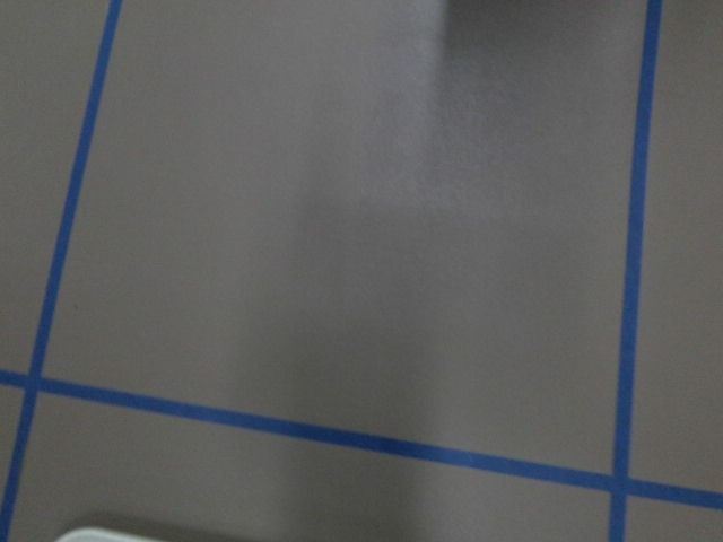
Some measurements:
### Is the surface at x=421, y=311 more distant from the camera than 70 centimeters?
a. Yes b. No
b

### How far off is the surface at x=121, y=99 from whoever took this picture?
a. 71.5 centimeters b. 39.1 centimeters
b

### Work out how far the surface at x=662, y=373 is from the camera's viewpoint.
a. 61.2 centimeters b. 33.7 centimeters c. 18.6 centimeters
b

### what depth is the surface at x=477, y=399 at
a. 34.4 centimeters b. 63.0 centimeters c. 18.8 centimeters
a

### How far are the surface at x=121, y=99 and the surface at x=495, y=168 from each other?
a. 45.7 centimeters b. 17.3 centimeters c. 28.1 centimeters
c

### Compute the depth of the surface at x=585, y=497 in camera coordinates.
a. 21.9 centimeters b. 33.2 centimeters c. 14.5 centimeters d. 9.6 centimeters
b

### Give the depth of the surface at x=495, y=168 relative to the camera.
a. 22.0 centimeters b. 36.3 centimeters c. 59.6 centimeters
b

### I'd like to know the distance between the surface at x=163, y=281 and the surface at x=662, y=373.
a. 12.3 centimeters b. 24.4 centimeters c. 17.3 centimeters d. 34.3 centimeters
d

